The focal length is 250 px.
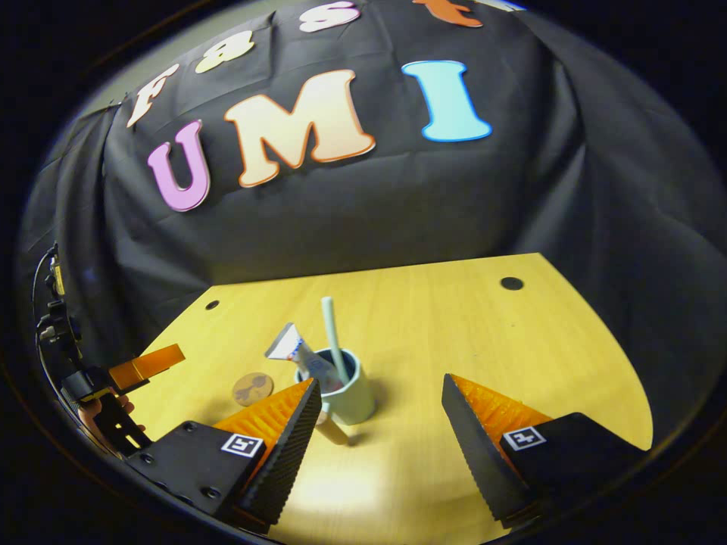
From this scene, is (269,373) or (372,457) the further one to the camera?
(269,373)

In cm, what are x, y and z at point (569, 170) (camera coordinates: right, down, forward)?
(56.7, -33.6, 43.6)

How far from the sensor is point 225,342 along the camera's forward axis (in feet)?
1.545

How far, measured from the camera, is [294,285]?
0.677m

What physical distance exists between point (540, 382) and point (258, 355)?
0.484 metres

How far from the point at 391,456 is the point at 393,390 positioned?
0.113 metres

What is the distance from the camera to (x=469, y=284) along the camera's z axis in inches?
19.89

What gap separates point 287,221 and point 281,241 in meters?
0.072

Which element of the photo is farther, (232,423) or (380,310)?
(380,310)

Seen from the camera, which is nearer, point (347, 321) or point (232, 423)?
point (232, 423)

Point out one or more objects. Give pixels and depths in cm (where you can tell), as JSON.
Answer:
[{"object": "toothpaste", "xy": [296, 352]}, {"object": "cup", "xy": [351, 393], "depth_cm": 22.3}, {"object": "toothbrush", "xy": [332, 329]}]

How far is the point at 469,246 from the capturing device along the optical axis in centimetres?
61.0

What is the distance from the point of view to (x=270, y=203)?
0.614m

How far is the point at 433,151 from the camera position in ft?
1.667

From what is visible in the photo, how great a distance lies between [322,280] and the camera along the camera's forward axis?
26.56 inches

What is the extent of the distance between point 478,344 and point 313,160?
0.590 metres

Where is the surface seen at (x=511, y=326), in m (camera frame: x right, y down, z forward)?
(0.253, 0.105, 0.352)

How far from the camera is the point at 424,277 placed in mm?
576
